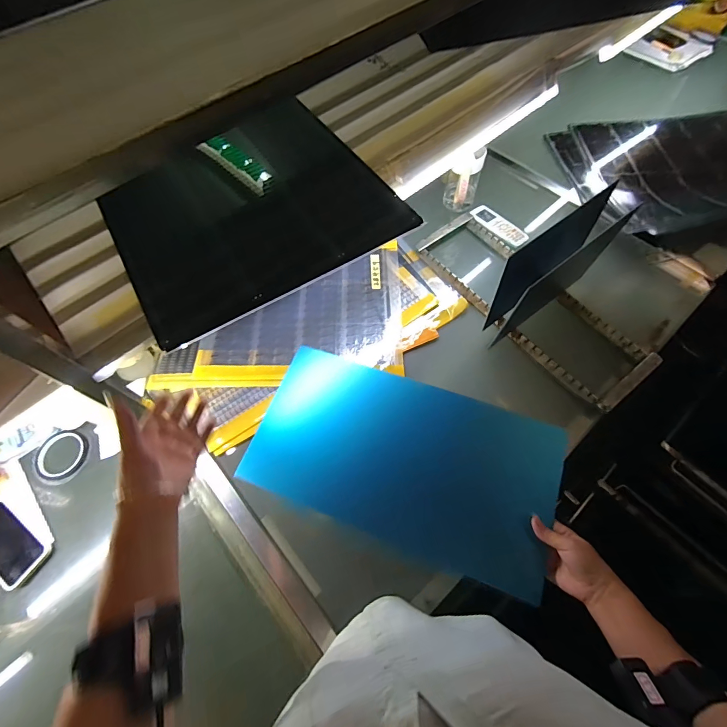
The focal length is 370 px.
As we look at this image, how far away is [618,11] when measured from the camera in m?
0.889

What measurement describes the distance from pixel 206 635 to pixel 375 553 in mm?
316

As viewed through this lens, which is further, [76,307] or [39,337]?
[76,307]

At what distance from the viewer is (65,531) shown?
0.674 metres

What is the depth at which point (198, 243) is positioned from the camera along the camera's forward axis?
521mm

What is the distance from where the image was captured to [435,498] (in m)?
0.640

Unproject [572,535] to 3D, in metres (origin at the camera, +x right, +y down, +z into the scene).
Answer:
(0.293, 0.241, 0.518)

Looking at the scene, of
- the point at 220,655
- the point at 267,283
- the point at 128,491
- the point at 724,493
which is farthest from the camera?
the point at 724,493

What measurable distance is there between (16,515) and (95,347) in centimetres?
44.1

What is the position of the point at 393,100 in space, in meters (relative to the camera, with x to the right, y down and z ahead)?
(0.057, -0.506, 0.710)

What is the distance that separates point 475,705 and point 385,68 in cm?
92.5

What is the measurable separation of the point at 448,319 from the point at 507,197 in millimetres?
539

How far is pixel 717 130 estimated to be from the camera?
108.4cm

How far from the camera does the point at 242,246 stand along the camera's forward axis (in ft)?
1.696

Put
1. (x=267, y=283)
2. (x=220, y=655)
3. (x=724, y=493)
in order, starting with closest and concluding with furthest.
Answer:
1. (x=267, y=283)
2. (x=220, y=655)
3. (x=724, y=493)

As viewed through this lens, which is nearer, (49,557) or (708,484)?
(49,557)

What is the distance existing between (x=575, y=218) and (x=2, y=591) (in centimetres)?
117.7

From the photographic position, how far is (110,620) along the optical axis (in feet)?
1.027

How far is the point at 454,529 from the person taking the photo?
0.618 metres

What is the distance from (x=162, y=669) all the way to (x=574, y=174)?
4.191 feet

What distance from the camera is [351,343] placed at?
31.03 inches

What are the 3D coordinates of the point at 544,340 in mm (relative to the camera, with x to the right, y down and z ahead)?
(409, -52, 832)

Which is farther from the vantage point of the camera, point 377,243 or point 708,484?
point 708,484
